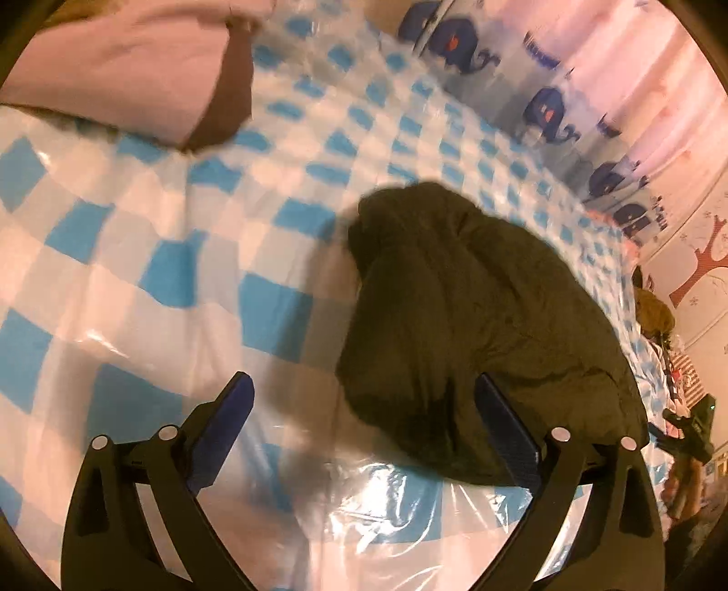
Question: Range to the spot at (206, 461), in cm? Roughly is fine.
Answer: The spot at (206, 461) appears at a camera distance of 7 centimeters.

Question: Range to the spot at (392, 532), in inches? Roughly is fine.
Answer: From where the picture was taken, the spot at (392, 532) is about 5 inches away.

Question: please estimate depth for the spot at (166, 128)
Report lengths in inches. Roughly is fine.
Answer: The camera sees the spot at (166, 128) at a depth of 8 inches.

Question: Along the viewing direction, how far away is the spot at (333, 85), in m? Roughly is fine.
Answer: The camera is separated from the spot at (333, 85) by 0.44 meters.

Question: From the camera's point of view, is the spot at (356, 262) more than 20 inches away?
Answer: Nope.

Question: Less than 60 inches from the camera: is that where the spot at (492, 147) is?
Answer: Yep.

